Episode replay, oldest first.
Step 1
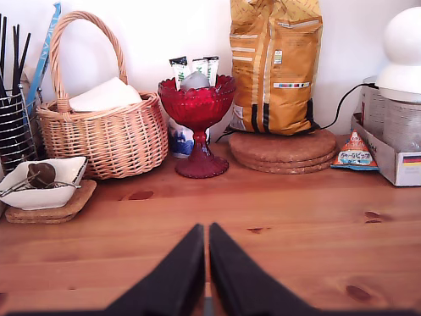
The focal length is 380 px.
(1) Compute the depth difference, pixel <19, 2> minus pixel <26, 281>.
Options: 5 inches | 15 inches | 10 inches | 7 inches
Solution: 10 inches
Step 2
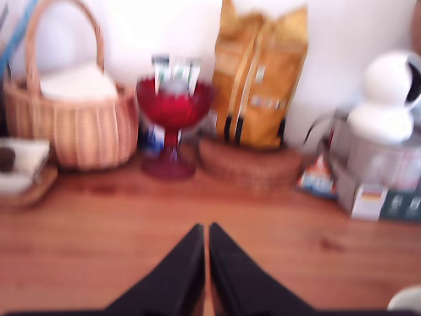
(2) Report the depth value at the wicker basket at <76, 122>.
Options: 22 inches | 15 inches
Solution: 22 inches
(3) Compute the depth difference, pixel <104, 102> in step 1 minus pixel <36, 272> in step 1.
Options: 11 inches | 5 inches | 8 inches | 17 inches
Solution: 8 inches
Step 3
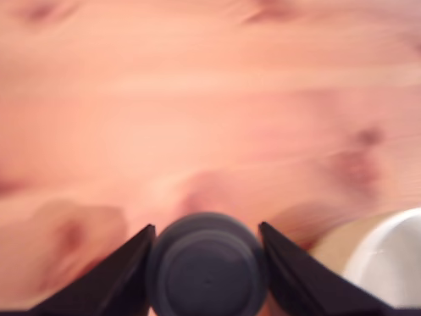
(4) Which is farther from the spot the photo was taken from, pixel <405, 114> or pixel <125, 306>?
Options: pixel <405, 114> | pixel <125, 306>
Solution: pixel <405, 114>
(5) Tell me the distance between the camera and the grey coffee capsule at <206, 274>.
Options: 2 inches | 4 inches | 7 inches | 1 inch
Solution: 4 inches
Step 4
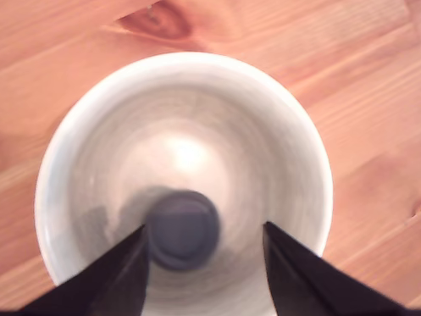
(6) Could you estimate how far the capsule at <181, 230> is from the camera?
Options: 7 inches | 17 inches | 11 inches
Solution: 7 inches
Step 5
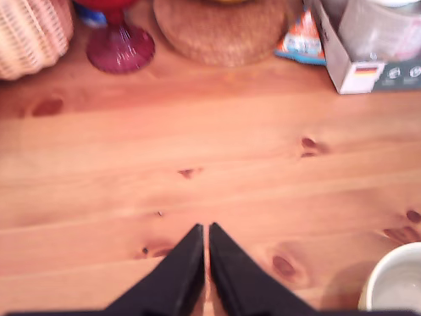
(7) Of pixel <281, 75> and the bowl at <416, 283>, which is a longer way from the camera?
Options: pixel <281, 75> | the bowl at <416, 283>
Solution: pixel <281, 75>
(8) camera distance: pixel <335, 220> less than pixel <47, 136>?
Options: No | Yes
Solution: Yes
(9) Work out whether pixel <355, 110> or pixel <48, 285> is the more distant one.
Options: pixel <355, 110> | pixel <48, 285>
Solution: pixel <355, 110>
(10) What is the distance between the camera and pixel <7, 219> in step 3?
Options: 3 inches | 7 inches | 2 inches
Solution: 7 inches
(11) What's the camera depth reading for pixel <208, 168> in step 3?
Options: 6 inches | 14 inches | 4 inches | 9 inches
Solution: 9 inches
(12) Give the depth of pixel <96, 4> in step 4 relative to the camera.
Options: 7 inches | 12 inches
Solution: 7 inches
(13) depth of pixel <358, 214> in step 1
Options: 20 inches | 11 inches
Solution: 20 inches
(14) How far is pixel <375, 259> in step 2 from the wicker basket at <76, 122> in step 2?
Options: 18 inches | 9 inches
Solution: 18 inches
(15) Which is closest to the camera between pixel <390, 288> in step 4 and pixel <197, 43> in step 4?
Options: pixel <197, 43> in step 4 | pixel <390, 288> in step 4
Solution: pixel <197, 43> in step 4
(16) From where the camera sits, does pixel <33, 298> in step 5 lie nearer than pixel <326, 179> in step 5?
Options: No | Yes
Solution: Yes
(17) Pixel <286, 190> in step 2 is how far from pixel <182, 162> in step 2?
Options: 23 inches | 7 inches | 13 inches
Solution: 7 inches
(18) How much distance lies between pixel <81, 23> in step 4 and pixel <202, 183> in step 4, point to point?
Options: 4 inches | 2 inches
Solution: 4 inches
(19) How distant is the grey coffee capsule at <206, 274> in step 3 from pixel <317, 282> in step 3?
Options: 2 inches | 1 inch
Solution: 1 inch
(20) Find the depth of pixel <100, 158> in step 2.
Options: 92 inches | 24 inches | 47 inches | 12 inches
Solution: 24 inches
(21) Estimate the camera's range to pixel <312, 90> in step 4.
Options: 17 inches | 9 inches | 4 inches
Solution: 9 inches
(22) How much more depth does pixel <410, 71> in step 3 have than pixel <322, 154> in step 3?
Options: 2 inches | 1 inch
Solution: 2 inches
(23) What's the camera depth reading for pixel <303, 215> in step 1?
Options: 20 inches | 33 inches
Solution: 20 inches
